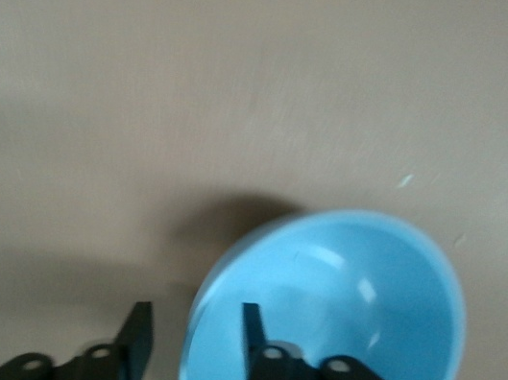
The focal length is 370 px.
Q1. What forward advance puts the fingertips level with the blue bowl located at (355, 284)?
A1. 3.0 cm

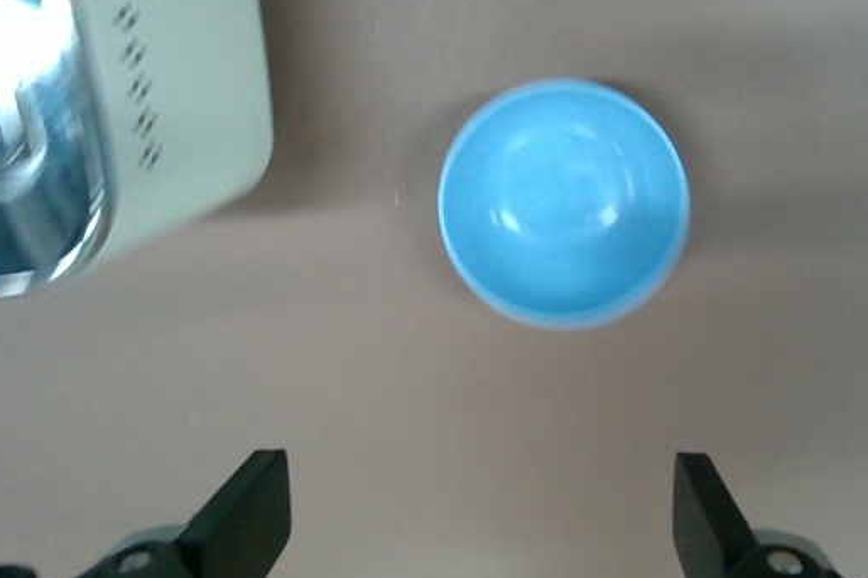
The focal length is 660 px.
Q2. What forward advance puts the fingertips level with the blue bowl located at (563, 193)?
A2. 22.8 cm

